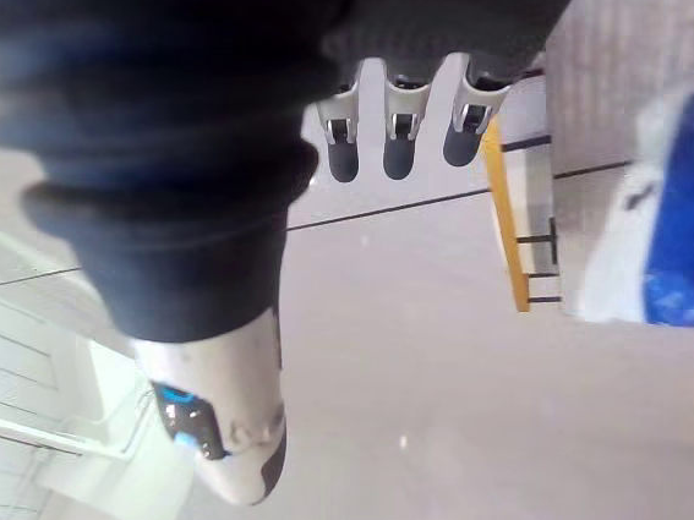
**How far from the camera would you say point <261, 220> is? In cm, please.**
7.8 cm

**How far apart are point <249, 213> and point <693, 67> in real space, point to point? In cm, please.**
25.7 cm

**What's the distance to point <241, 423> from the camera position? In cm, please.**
12.5 cm

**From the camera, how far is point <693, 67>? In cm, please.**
19.8 cm

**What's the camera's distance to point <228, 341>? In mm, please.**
97 mm

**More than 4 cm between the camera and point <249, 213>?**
yes

